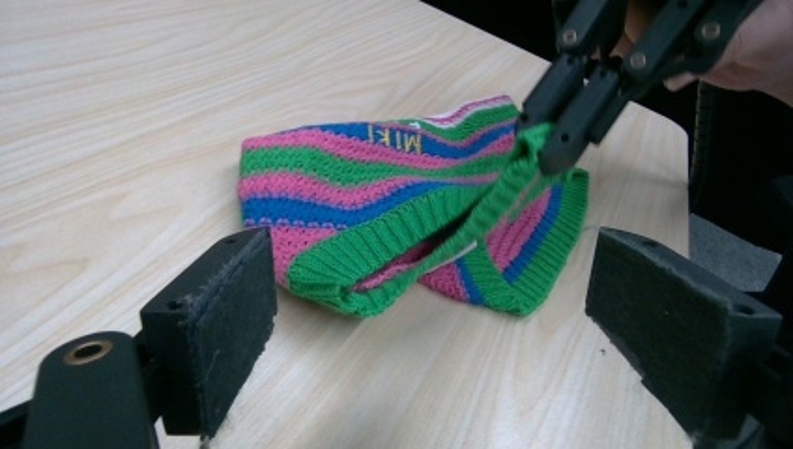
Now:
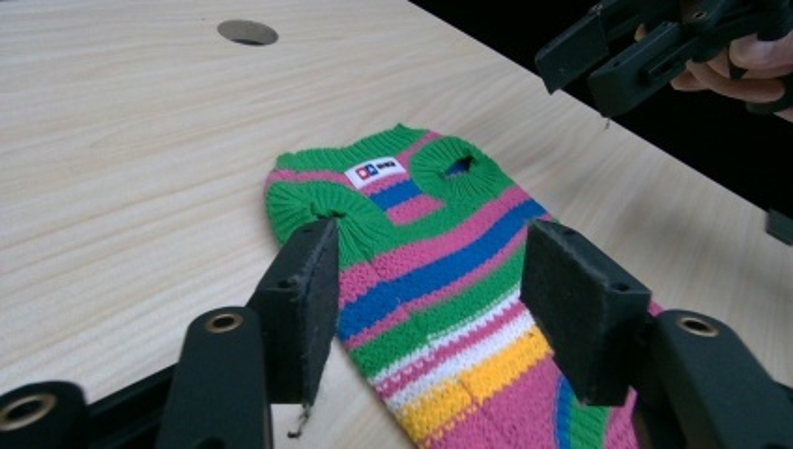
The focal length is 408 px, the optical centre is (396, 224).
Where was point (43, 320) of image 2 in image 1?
out of view
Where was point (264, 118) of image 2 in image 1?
[134, 20]
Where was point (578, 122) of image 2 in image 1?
[444, 28]
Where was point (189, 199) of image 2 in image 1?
[60, 75]
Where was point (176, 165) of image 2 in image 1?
[43, 51]
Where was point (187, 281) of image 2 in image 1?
[64, 128]
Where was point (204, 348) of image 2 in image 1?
on the gripper
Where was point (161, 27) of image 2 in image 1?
out of view
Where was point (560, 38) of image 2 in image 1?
moved
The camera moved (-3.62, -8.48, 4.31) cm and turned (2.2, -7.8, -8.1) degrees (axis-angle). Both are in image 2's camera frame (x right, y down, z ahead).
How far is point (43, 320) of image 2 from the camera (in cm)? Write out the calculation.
Match in image 1: out of view, so can't triangulate
Estimated depth ≈ 15.1 cm
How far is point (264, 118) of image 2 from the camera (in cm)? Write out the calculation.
Match in image 1: (134, 20)
Lens distortion: small
Without the rotation = (134, 20) rotated by (-2.2, 7.8, 8.1) degrees = (237, 24)
Parallax in y = 24 - 118 = -94 px
Pixels from centre = 24 - 224 = -200 px
Depth = (focal length × move down - pixels from centre × move ahead) / parallax = (408 × (-8.48) - (-200) × 4.31) / (-94) = (-3459.84 - (-862)) / (-94) = -2597.84 / (-94) = 27.6 cm
